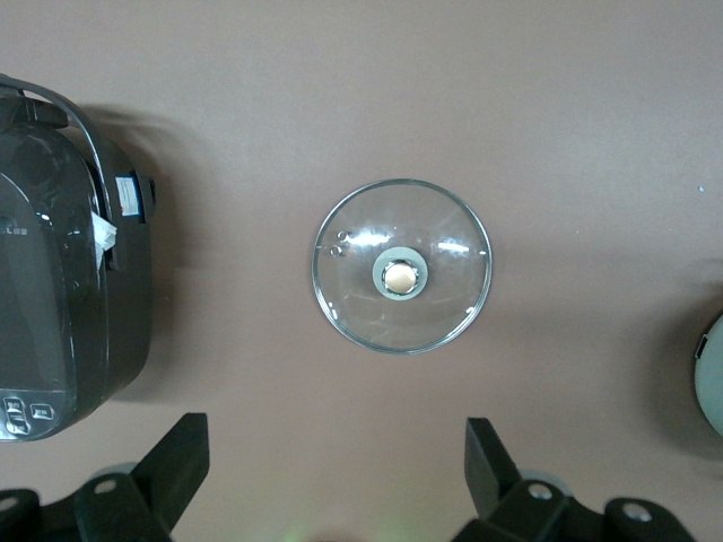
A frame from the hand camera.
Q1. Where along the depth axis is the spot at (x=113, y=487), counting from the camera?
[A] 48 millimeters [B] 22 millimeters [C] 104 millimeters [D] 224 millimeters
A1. C

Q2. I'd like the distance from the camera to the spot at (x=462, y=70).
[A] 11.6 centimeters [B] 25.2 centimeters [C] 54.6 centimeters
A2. C

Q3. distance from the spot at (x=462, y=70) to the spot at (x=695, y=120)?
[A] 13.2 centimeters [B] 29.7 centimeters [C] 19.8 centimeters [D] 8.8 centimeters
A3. B

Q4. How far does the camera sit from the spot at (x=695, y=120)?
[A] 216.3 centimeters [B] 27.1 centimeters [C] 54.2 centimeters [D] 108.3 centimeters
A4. C

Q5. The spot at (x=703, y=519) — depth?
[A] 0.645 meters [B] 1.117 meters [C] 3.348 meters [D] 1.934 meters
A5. A

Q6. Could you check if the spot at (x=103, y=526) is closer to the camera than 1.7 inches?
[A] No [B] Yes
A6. A

